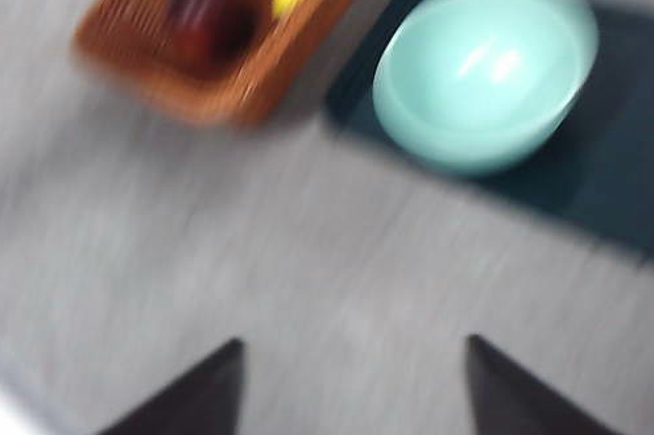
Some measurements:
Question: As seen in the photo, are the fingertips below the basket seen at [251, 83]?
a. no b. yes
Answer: b

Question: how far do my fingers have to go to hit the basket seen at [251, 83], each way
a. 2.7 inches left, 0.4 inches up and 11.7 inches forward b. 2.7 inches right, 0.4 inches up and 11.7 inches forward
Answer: a

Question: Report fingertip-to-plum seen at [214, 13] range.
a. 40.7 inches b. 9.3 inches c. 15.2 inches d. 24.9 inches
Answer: c

